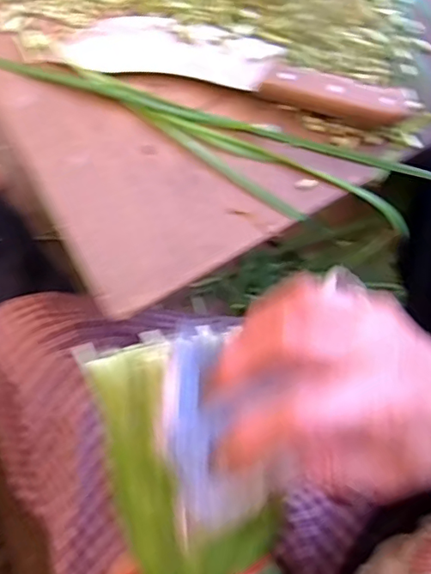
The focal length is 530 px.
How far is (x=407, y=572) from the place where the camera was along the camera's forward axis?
11.60 inches

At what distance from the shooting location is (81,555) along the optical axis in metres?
0.466

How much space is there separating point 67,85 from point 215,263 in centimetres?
19.2

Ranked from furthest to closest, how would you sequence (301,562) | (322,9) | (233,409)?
(322,9)
(301,562)
(233,409)

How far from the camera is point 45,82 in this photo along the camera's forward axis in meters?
0.425

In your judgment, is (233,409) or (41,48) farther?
(41,48)

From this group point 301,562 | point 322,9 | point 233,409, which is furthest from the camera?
point 322,9

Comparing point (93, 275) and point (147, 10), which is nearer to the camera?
point (93, 275)

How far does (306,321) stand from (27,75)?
0.327 meters

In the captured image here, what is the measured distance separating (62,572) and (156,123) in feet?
1.206

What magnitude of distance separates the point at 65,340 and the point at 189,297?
31.3cm

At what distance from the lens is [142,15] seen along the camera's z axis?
1.463ft

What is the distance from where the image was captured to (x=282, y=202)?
412 millimetres

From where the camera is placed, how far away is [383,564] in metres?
0.318

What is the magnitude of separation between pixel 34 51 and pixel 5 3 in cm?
6.1

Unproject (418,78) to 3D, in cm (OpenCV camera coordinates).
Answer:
(16.9, -17.5, 42.3)

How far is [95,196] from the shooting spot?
16.05 inches

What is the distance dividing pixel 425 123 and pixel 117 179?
25.1 centimetres

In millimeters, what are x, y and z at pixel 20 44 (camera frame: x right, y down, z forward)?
(-165, -208, 442)

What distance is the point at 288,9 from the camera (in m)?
0.430

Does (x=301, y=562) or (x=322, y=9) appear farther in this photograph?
(x=322, y=9)

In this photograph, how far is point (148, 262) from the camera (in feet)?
1.307

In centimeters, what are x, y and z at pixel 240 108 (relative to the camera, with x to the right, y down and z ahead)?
(2.1, -14.8, 42.4)
